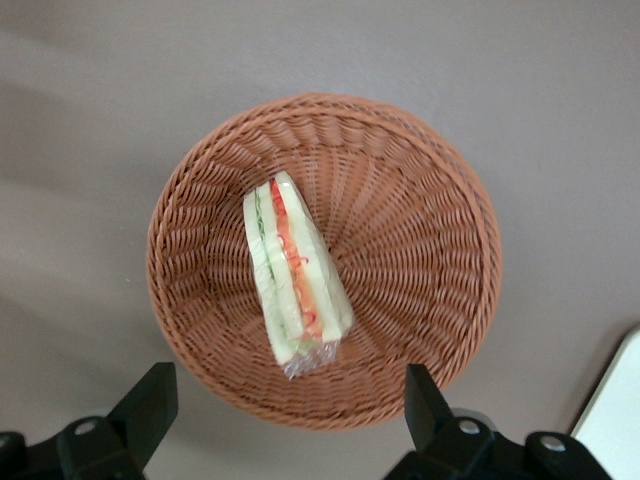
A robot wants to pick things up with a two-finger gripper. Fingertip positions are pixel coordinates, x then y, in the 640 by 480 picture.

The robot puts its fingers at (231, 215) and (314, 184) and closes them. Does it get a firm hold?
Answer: No

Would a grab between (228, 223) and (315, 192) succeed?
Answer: No

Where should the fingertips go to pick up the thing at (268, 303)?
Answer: [[254, 325], [348, 282]]

